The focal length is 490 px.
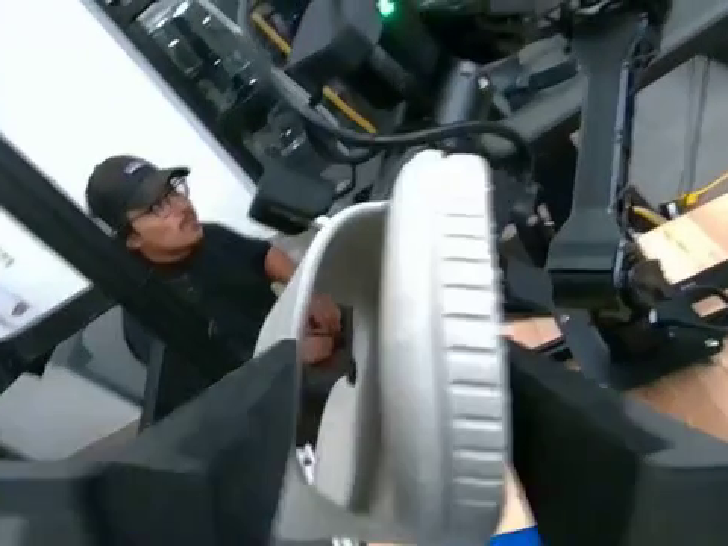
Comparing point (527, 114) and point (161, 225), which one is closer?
point (527, 114)

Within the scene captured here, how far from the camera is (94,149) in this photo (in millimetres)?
2684

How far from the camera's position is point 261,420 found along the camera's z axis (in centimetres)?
7.6

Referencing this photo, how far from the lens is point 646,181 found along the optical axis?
1.858 m

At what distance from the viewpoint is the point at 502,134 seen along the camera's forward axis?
0.236 m

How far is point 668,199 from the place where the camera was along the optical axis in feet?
5.721

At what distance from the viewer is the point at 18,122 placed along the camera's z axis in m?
2.477

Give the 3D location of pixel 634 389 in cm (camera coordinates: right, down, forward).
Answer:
(26.8, 11.5, 49.0)

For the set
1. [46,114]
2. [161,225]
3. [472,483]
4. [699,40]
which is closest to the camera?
[472,483]

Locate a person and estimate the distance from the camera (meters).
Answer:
(163, 229), 1.005 meters

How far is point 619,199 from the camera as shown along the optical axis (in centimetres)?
44.8

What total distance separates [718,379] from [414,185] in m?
0.490

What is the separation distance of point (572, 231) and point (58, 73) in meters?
2.948

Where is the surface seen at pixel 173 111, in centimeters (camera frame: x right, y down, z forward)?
(-113.0, -95.9, 288.7)

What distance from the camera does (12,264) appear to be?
2340mm

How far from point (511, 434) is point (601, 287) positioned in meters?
0.386

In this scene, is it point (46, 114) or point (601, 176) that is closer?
point (601, 176)

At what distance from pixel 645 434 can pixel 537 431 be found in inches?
0.86
